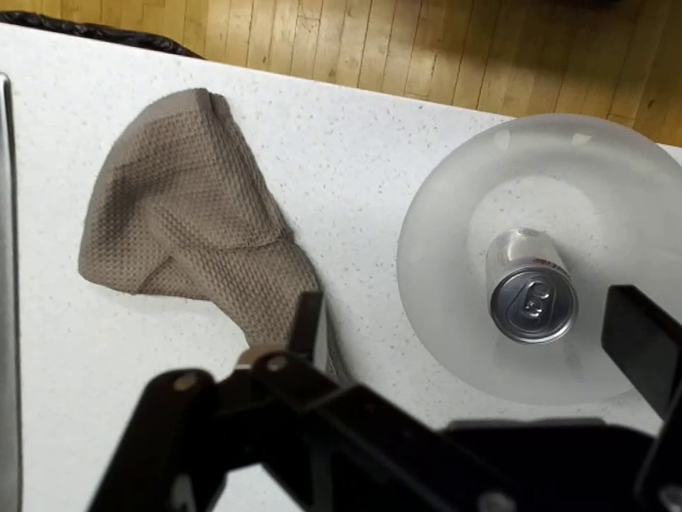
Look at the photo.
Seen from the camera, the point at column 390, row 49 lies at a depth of 53.7 in.
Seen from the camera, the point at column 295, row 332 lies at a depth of 5.2 in.
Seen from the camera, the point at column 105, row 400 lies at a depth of 22.6 in.
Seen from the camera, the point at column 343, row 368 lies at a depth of 18.7 in.
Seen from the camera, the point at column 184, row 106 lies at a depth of 17.0 in.
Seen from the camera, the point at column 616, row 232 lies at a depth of 15.7 in.
